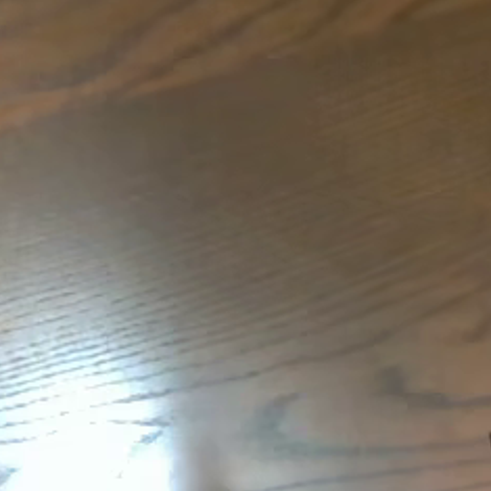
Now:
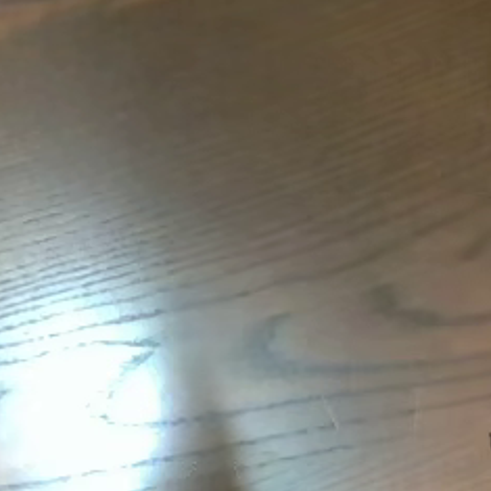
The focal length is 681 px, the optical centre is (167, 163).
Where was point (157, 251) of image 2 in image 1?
[167, 331]
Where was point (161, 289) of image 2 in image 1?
[171, 368]
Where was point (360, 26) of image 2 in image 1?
[364, 114]
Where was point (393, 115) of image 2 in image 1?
[397, 200]
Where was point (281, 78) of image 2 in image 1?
[288, 163]
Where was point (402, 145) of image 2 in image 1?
[406, 228]
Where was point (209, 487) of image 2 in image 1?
out of view
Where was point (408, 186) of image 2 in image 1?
[413, 269]
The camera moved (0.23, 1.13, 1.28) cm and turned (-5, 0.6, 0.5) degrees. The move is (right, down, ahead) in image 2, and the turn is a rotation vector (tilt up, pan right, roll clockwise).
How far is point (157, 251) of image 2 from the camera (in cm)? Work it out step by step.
Same point in image 1: (167, 331)
Lens distortion: small
Corrected for the turn = (167, 331) rotated by (5, -0.6, -0.5) degrees = (161, 269)
Disparity in y = 269 - 251 = 18 px
Pixels from centre = 269 - 163 = 106 px
Depth = (focal length * move down - pixels from centre * move ahead) / disparity = (681 * 1.13 - 106 * 1.28) / 18 = (769.53 - 135.68) / 18 = 633.85 / 18 = 35.2 cm
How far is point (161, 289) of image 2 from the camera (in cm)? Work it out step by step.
Same point in image 1: (171, 368)
Lens distortion: small
Corrected for the turn = (171, 368) rotated by (5, -0.6, -0.5) degrees = (165, 305)
Disparity in y = 305 - 289 = 16 px
Pixels from centre = 305 - 163 = 142 px
Depth = (focal length * move down - pixels from centre * move ahead) / disparity = (681 * 1.13 - 142 * 1.28) / 16 = (769.53 - 181.76) / 16 = 587.77 / 16 = 36.7 cm
